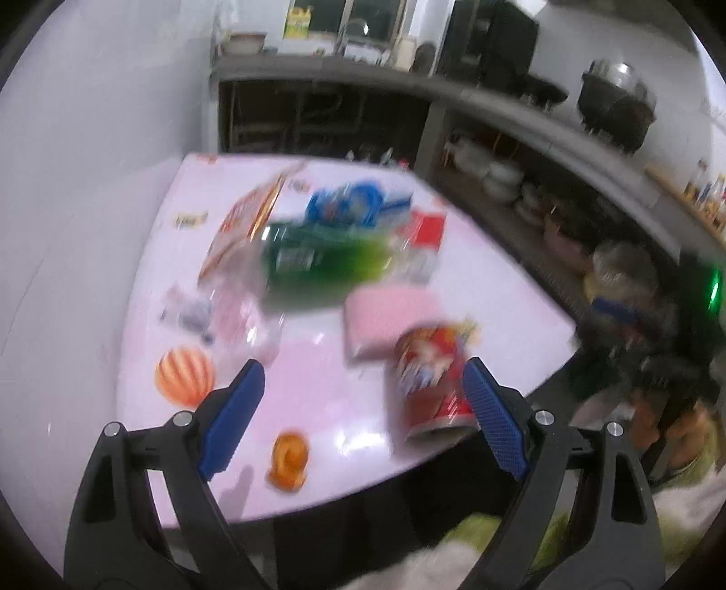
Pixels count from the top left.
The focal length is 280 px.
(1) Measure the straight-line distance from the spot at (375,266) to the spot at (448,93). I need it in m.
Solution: 1.018m
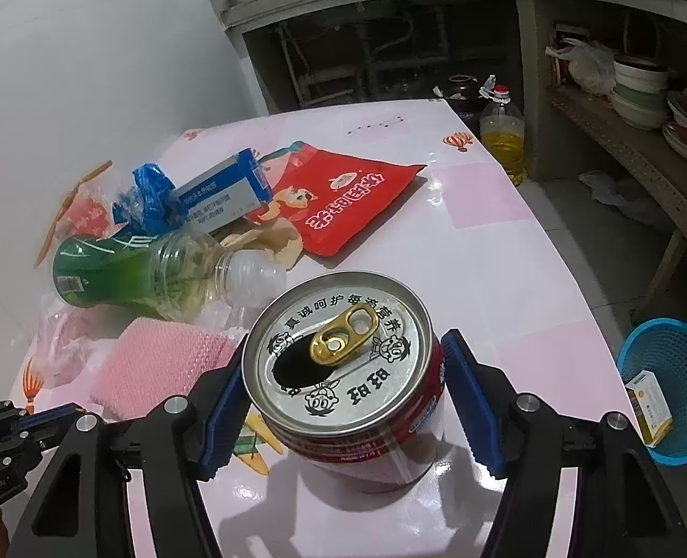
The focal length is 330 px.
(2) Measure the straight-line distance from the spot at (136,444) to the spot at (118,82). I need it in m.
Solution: 0.726m
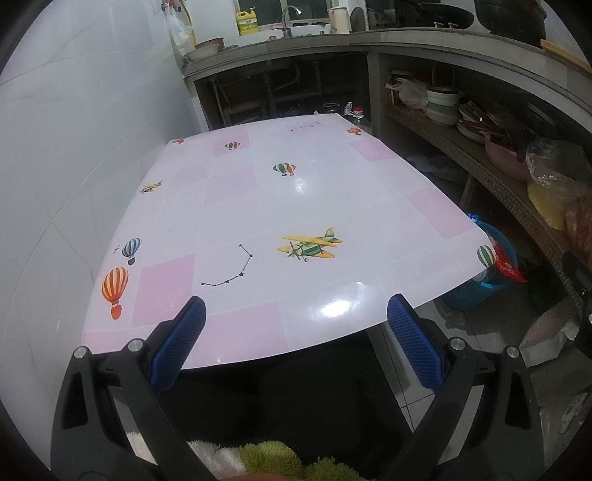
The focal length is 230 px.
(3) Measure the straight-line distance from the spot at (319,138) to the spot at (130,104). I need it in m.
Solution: 0.573m
